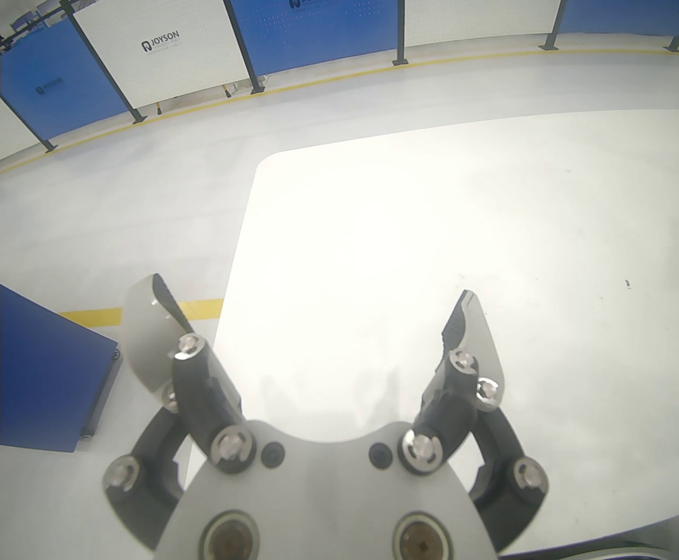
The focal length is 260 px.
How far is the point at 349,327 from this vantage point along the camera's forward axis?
29.0cm

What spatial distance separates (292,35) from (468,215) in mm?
3157

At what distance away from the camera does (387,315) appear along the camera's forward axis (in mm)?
291

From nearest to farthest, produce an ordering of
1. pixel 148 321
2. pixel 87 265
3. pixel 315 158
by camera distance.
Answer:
pixel 148 321 → pixel 315 158 → pixel 87 265

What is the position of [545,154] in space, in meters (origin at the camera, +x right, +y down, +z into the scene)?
(0.360, -0.210, 0.403)

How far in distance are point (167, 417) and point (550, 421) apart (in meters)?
0.288

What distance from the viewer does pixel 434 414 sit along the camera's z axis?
71mm

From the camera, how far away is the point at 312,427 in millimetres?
239

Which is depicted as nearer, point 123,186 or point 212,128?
point 123,186

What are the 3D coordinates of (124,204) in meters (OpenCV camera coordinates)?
(-1.576, -0.576, 1.883)

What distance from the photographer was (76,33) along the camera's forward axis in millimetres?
2260

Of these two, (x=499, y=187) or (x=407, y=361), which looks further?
(x=499, y=187)

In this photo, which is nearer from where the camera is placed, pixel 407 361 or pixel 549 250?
pixel 407 361

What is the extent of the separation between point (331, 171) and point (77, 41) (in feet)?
13.287

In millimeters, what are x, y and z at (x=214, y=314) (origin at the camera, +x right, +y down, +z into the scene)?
(-518, 156, 1135)

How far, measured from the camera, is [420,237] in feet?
1.138

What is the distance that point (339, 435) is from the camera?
9.13 inches

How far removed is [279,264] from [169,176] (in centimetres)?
222.8

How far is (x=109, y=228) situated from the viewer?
1.736 meters

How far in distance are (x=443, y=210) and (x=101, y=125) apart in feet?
15.639

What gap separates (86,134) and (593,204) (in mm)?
5028

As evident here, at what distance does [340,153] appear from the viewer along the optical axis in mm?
497

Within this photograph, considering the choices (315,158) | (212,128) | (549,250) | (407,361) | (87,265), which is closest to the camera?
(407,361)
